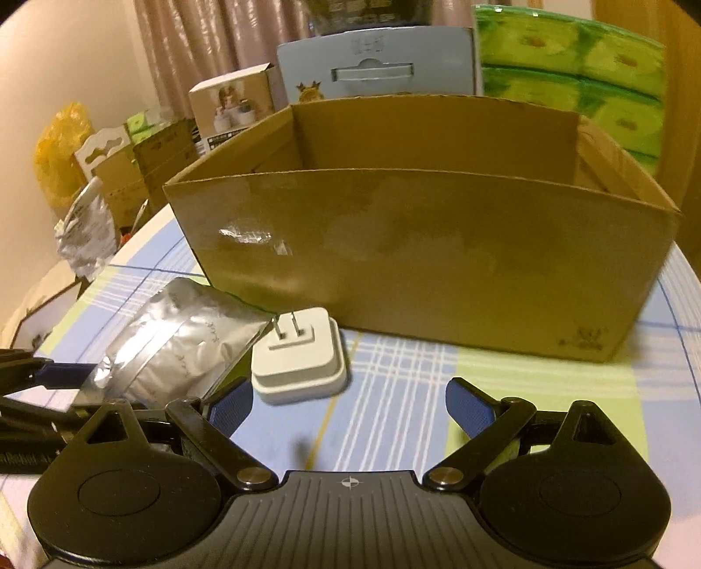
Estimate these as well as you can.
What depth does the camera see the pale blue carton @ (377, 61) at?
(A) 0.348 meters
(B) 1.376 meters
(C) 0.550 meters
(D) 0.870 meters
A
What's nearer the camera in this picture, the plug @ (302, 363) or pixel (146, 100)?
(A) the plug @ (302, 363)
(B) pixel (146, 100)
A
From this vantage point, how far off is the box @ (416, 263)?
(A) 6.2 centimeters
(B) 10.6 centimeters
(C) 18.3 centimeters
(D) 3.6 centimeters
C
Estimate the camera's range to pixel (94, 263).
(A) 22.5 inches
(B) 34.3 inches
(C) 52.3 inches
B
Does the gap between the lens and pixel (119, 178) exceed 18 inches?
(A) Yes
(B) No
A
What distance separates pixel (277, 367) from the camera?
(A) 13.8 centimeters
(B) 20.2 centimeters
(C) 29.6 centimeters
B
